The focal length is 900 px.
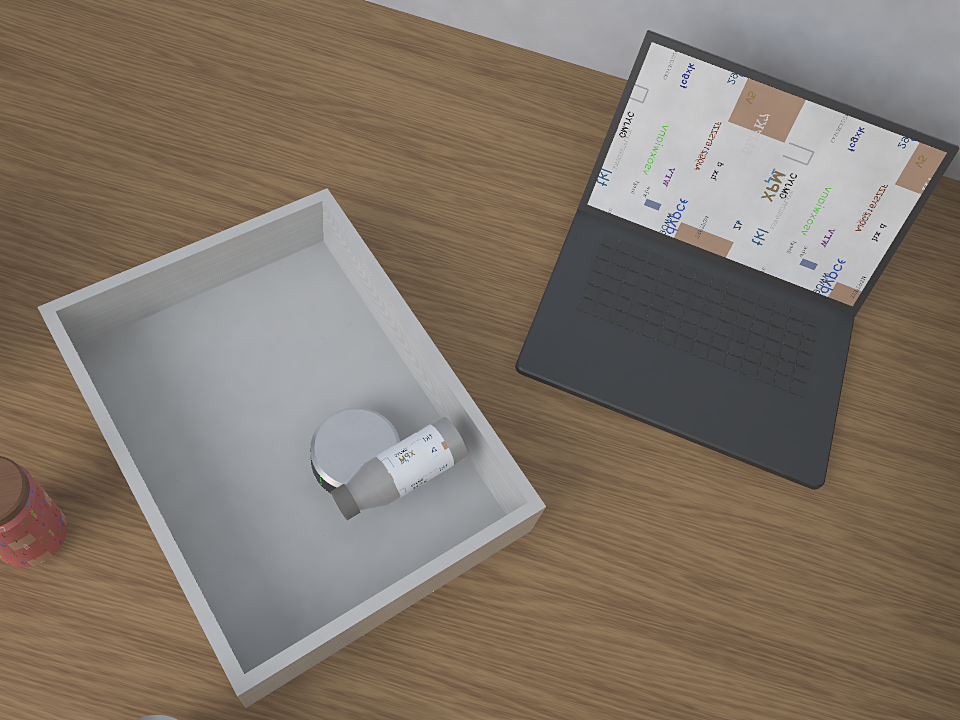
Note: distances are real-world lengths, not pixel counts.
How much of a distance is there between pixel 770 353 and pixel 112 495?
692 mm

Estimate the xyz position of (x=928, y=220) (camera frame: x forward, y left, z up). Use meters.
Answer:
(1.138, -0.566, 0.176)

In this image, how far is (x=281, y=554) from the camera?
2.715ft

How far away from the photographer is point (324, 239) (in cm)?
98.6

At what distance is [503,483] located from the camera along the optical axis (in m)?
0.84

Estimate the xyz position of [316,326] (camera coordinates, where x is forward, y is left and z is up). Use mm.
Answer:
(942, 171, 35)

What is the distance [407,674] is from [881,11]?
2.837ft

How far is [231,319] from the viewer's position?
93.1cm

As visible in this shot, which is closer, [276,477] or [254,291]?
[276,477]

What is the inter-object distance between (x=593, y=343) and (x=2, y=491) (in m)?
0.57

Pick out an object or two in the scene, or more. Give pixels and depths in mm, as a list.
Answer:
- bottle (401, 468): 800 mm

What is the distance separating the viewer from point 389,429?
0.86 meters

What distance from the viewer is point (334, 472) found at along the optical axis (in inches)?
32.85

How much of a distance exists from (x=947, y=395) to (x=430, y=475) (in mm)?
610

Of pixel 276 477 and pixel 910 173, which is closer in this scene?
pixel 276 477

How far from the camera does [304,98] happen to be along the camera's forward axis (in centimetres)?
108.6

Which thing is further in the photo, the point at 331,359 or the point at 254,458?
the point at 331,359

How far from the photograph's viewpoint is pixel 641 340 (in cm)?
98.0
